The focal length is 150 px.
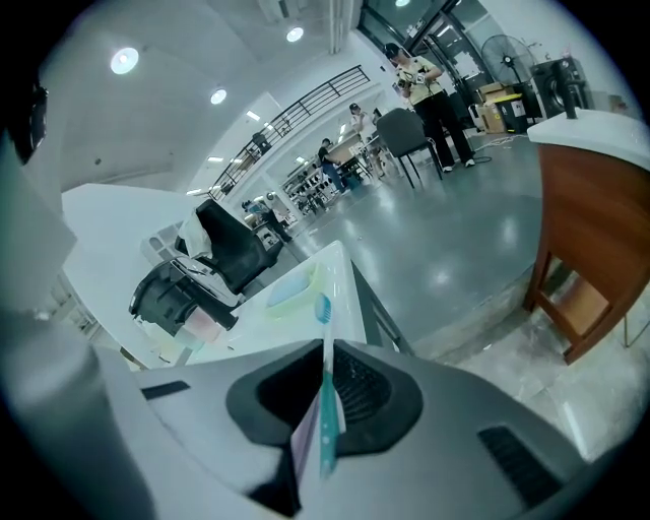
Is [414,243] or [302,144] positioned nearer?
[414,243]

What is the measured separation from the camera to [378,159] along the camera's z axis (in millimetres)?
2876

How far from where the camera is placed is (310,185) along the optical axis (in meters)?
4.859

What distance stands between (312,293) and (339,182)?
14.458 feet

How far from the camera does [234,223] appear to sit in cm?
86.2

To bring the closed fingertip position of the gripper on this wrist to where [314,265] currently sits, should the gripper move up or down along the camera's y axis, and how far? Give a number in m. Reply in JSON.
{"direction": "up", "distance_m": 0.048}

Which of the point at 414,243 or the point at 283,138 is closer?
the point at 414,243

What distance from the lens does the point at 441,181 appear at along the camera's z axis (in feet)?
4.096

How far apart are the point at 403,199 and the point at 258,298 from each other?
65.20 inches

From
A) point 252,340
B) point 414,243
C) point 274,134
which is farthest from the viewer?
point 274,134

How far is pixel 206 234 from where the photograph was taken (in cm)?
74.3

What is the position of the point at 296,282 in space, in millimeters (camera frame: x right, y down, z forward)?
(-52, 31, 229)

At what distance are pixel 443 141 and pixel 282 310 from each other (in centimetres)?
198.3

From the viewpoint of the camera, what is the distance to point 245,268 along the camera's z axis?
1015 millimetres

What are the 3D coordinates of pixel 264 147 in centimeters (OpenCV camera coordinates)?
(-232.4, -406.7, 441.4)

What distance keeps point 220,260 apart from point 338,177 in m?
3.885

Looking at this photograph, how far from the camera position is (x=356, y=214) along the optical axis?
2.001 meters

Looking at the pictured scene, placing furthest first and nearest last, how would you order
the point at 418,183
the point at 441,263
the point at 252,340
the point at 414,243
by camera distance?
the point at 418,183 > the point at 414,243 > the point at 441,263 > the point at 252,340

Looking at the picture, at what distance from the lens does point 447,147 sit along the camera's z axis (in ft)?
3.658

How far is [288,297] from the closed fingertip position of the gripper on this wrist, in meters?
0.122

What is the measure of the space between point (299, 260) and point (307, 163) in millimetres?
4821

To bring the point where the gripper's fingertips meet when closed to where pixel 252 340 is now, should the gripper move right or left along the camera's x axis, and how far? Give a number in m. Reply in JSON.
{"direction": "left", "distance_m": 0.131}

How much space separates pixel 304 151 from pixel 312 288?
235.07 inches

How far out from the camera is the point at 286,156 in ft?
14.978

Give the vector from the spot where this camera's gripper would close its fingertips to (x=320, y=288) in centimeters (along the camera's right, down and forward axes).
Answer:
(-0.6, -1.7, 9.7)

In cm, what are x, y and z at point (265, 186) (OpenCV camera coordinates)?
(-231.7, -273.2, 490.5)

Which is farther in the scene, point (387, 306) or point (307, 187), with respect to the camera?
point (307, 187)
